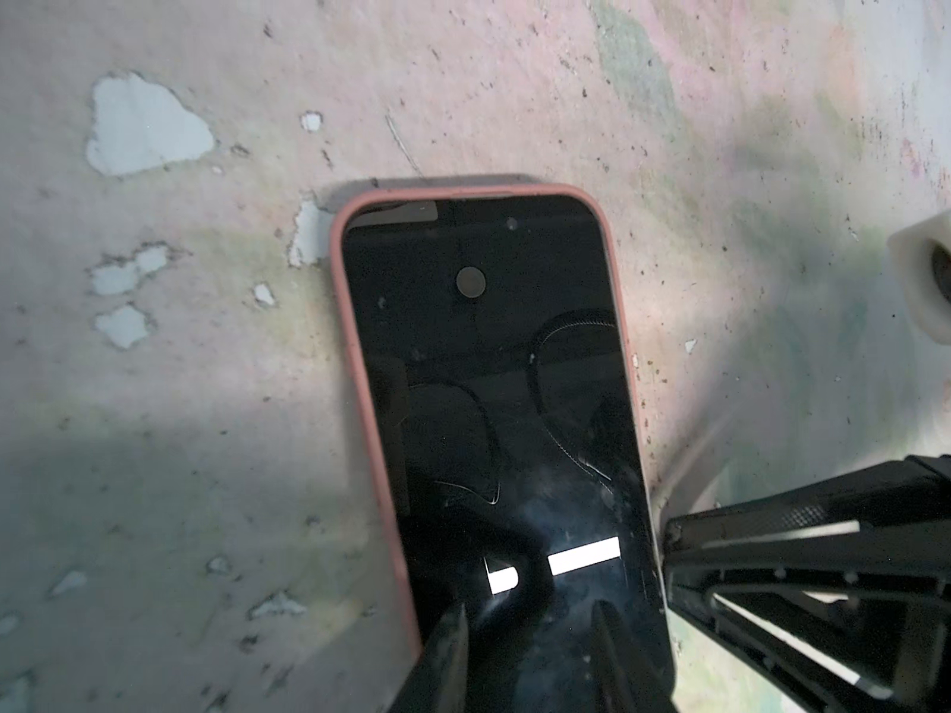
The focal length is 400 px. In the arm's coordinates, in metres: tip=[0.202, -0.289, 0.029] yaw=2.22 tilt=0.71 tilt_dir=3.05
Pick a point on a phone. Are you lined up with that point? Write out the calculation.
Phone: at (497, 401)
Going straight down, the gripper lands at: (498, 598)
Error right in the picture ≈ 0.000 m
Error up in the picture ≈ 0.049 m
Picture right, in the arm's axes = (cos(yaw), sin(yaw)) = (cos(2.22), sin(2.22)) = (-0.605, 0.797)
Picture up, in the arm's axes = (-sin(yaw), cos(yaw)) = (-0.797, -0.605)
Move = error right × picture right + error up × picture up = 0.000 × (-0.605, 0.797) + 0.049 × (-0.797, -0.605) = (-0.039, -0.030) m
Goal = tip + move = (0.202, -0.289) + (-0.039, -0.030) = (0.163, -0.319) m
Distance to move = √((-0.039)² + (-0.030)²) = 0.049 m
Lined up (within 0.02 m)? 0.049 ≥ 0.02, so no
